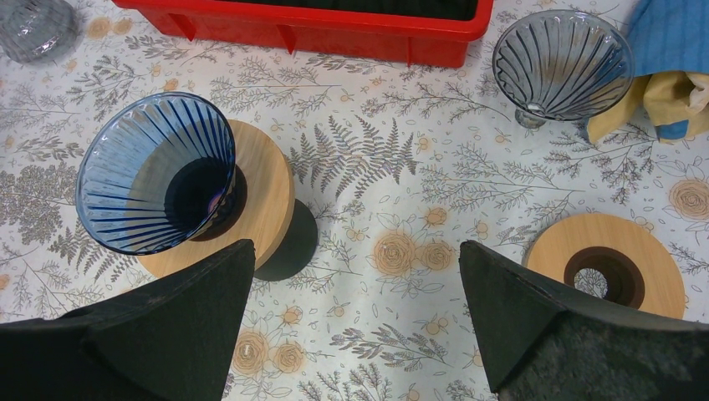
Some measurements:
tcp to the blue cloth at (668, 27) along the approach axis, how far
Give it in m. 0.232 metres
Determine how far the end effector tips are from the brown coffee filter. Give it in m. 0.259 metres
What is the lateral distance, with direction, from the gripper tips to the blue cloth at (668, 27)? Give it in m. 0.266 metres right
